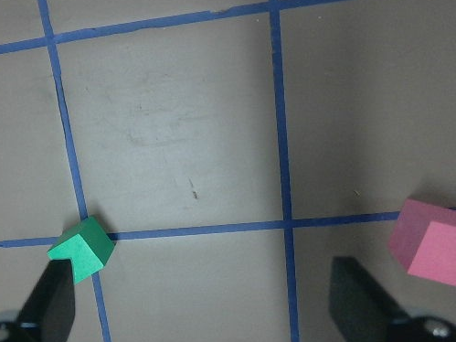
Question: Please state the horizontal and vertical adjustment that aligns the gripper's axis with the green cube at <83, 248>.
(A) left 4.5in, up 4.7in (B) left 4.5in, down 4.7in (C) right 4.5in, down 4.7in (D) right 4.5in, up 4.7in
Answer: B

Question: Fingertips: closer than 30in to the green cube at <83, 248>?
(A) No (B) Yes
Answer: B

